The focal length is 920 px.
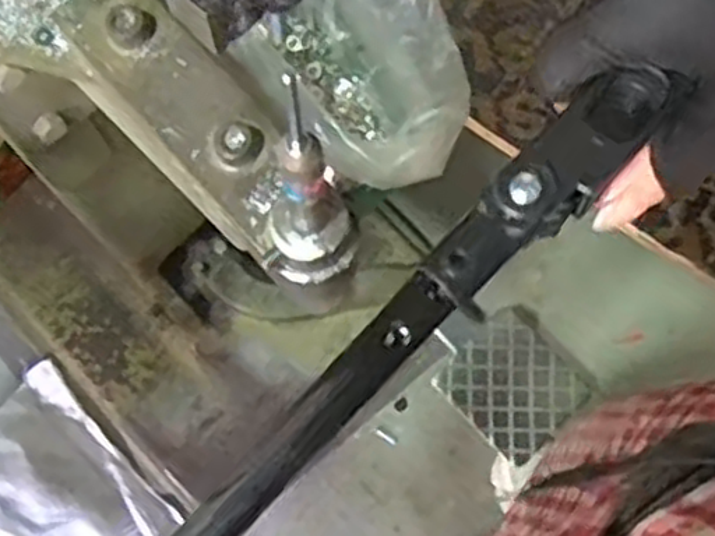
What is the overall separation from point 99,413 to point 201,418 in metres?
0.14

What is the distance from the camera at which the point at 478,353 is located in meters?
1.11

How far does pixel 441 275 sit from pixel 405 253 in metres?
0.91

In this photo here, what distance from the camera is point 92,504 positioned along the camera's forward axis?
44.62 inches

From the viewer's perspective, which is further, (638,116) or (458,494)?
(458,494)

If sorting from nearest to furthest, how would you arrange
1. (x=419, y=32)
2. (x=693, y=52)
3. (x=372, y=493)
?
(x=693, y=52)
(x=419, y=32)
(x=372, y=493)

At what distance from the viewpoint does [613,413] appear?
72.1cm

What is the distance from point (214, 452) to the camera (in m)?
1.14

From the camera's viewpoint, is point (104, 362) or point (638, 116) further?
point (104, 362)

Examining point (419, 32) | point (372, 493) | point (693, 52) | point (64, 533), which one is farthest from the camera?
point (372, 493)

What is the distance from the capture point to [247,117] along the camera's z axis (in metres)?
0.43

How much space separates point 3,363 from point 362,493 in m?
0.52

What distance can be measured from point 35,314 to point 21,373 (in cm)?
12.2

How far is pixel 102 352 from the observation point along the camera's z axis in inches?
45.56

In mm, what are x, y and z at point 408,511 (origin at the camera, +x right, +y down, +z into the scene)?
(66, 318, 1204)

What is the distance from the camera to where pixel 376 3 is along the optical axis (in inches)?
20.71

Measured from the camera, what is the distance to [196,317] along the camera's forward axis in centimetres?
108.4

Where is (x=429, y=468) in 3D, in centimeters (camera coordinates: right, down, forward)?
(9.5, 26.5, 122.0)

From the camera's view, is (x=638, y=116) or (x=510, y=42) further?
(x=510, y=42)

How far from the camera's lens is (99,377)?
1.15m

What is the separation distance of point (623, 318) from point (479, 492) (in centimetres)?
30.6

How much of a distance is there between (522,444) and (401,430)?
0.19 metres

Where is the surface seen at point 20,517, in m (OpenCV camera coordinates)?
(-0.404, 0.299, 1.089)
